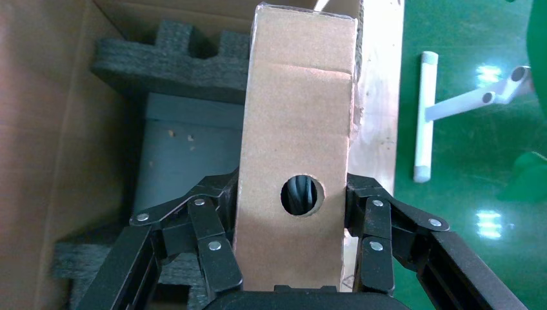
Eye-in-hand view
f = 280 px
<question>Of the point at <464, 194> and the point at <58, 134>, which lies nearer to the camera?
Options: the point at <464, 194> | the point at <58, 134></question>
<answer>the point at <58, 134></answer>
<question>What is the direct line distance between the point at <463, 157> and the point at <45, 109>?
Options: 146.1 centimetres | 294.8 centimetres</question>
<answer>146.1 centimetres</answer>
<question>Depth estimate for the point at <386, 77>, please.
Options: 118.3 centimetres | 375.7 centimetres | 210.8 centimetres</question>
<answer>118.3 centimetres</answer>
